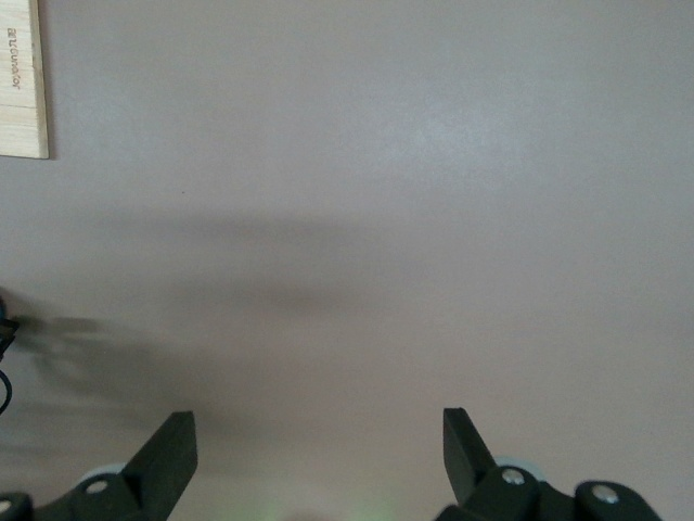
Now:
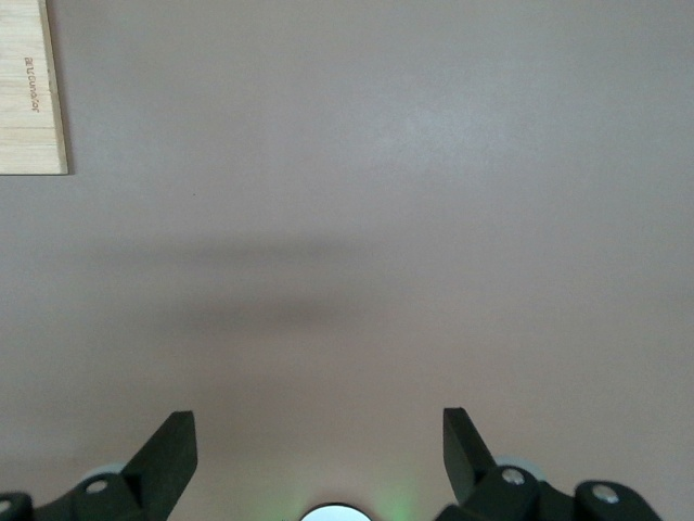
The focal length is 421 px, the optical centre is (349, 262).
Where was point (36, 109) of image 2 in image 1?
[17, 85]
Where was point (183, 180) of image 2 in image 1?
[173, 176]
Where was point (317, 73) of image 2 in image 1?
[325, 73]
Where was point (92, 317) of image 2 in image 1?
[65, 313]
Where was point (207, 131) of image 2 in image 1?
[202, 126]
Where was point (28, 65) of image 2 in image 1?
[11, 37]
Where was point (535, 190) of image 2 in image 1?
[548, 219]
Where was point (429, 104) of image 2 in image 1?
[444, 117]
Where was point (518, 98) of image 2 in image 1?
[540, 118]
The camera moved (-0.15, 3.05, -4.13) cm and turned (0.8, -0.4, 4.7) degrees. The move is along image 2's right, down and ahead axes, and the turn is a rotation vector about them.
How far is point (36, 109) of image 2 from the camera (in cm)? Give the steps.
Match in image 1: (17, 85)
Lens distortion: small
Corrected for the turn = (17, 85) rotated by (-0.8, 0.4, -4.7) degrees = (11, 120)
Shift in x = 11 − 36 = -25 px
Pixels from centre = 11 − 349 = -338 px
Depth = (focal length × move right − pixels from centre × move ahead) / shift = (421 × (-0.15) − (-338) × (-4.13)) / (-25) = (-63.15 − 1395.94) / (-25) = -1459.09 / (-25) = 58.4 cm
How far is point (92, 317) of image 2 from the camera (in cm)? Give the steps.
Match in image 1: (65, 313)
Lens distortion: small
Corrected for the turn = (65, 313) rotated by (-0.8, 0.4, -4.7) degrees = (74, 342)
Shift in y = 342 − 317 = 25 px
Pixels from centre = 342 − 262 = 80 px
Depth = (focal length × move down − pixels from centre × move ahead) / shift = (421 × 3.05 − 80 × (-4.13)) / 25 = (1284.05 − (-330.4)) / 25 = 1614.45 / 25 = 64.6 cm
